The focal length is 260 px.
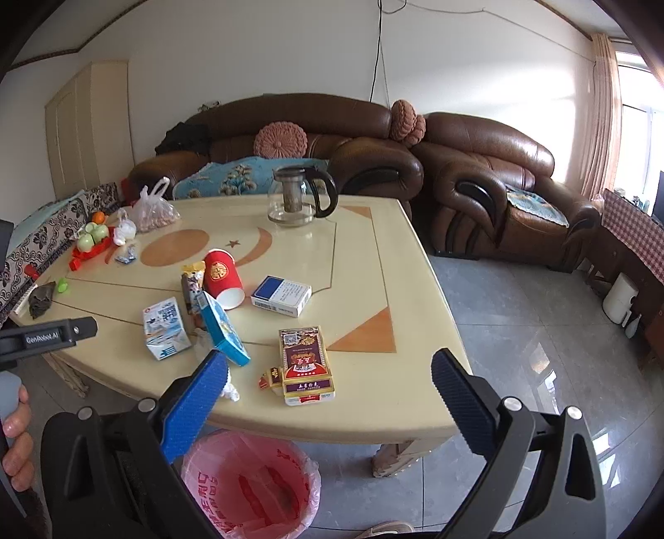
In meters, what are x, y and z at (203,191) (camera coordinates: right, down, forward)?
(-0.712, -0.501, 1.263)

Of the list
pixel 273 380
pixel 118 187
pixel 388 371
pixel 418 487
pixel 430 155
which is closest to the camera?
pixel 273 380

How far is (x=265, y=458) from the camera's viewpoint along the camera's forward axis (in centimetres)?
49.7

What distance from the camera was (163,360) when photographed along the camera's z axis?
1.032 feet

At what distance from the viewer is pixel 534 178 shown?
4.833ft

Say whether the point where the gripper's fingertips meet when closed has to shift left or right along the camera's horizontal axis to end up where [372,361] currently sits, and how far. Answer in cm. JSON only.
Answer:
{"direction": "right", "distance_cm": 5.9}

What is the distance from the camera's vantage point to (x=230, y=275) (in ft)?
1.283

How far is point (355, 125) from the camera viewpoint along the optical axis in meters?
1.538

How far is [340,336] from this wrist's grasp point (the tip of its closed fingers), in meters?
0.249

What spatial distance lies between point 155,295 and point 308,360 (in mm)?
354

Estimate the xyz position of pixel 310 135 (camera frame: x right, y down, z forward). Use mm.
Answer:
(-127, -999, 1566)

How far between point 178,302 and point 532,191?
2341mm

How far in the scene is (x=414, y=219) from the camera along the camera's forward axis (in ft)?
4.979

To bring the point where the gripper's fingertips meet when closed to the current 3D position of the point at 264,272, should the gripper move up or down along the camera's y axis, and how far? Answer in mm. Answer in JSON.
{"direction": "up", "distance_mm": 52}

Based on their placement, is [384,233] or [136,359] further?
[384,233]

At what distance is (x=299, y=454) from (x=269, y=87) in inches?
90.51

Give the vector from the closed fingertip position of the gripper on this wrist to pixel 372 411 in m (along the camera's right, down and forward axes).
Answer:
(0.052, 0.123, 0.146)

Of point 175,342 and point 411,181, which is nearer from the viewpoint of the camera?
point 175,342

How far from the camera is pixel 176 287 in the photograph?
45.1 centimetres

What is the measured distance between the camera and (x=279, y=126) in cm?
148.3

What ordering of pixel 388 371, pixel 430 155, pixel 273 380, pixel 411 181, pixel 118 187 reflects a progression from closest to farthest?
pixel 273 380 < pixel 388 371 < pixel 411 181 < pixel 430 155 < pixel 118 187

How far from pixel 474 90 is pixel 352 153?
150.6 centimetres

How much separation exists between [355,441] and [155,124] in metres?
2.934

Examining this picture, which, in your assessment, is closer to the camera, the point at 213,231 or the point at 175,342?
the point at 175,342

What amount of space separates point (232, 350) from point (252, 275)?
0.725 ft

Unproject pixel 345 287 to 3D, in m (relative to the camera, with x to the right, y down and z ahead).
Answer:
(0.031, 0.015, 0.463)

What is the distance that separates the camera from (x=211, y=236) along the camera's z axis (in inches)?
24.61
